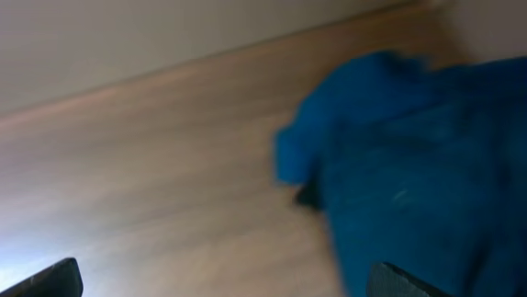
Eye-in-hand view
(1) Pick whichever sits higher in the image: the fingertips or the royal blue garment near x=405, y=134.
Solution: The royal blue garment near x=405, y=134 is higher in the image.
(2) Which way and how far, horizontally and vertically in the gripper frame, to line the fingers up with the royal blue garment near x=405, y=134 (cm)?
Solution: To center the royal blue garment near x=405, y=134 on the tool axis, the gripper moves 23.8 centimetres right and 6.0 centimetres down.
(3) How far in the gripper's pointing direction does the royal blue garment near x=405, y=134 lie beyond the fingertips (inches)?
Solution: The fingertips would draw even with the royal blue garment near x=405, y=134 after a forward move of 12.5 inches.
